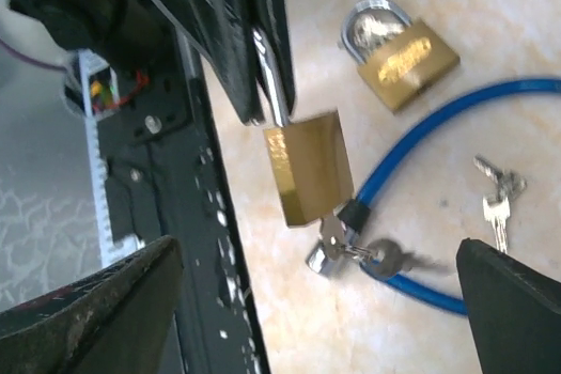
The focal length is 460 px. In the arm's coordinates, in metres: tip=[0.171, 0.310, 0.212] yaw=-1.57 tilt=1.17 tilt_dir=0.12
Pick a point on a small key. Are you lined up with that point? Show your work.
Small key: at (495, 207)
Going straight down, the gripper lands at: (403, 286)
Offset right in the image ~ 0.067 m
Offset up in the image ~ 0.055 m
Image right, in the arm's axes = (cos(yaw), sin(yaw)) = (cos(-1.57), sin(-1.57)) = (0.001, -1.000)
Image up, in the arm's axes = (-sin(yaw), cos(yaw)) = (1.000, 0.001)
Move = offset right * image right + offset up * image up = 0.067 * (0.001, -1.000) + 0.055 * (1.000, 0.001) = (0.055, -0.067) m
New position = tip + move = (0.171, 0.310) + (0.055, -0.067) = (0.226, 0.243) m
Length of the move = sqrt(0.055**2 + (-0.067)**2) = 0.087 m
Lined up (within 0.02 m)? 0.087 >= 0.02, so no
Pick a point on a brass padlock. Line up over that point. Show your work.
Brass padlock: at (401, 52)
Going straight down, the gripper lands at: (403, 286)
Offset right in the image ~ 0.006 m
Offset up in the image ~ 0.180 m
Image right, in the arm's axes = (cos(yaw), sin(yaw)) = (cos(-1.57), sin(-1.57)) = (0.001, -1.000)
Image up, in the arm's axes = (-sin(yaw), cos(yaw)) = (1.000, 0.001)
Move = offset right * image right + offset up * image up = 0.006 * (0.001, -1.000) + 0.180 * (1.000, 0.001) = (0.180, -0.006) m
New position = tip + move = (0.171, 0.310) + (0.180, -0.006) = (0.351, 0.304) m
Length of the move = sqrt(0.180**2 + (-0.006)**2) = 0.180 m
Lined up before the move (within 0.02 m)? 0.180 >= 0.02, so no
